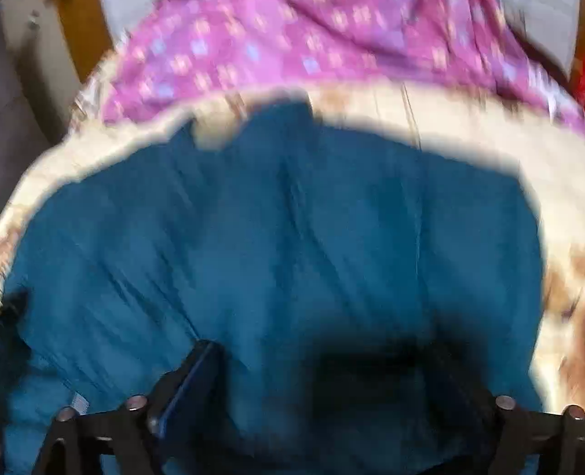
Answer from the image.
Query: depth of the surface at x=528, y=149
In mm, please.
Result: 281 mm
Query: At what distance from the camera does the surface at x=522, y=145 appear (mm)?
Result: 288 mm
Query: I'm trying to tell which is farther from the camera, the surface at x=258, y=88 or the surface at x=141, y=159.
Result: the surface at x=258, y=88
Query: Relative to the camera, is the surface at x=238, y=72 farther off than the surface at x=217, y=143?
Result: yes
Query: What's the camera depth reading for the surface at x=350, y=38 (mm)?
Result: 598 mm
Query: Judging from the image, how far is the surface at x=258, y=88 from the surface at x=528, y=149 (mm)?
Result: 485 mm
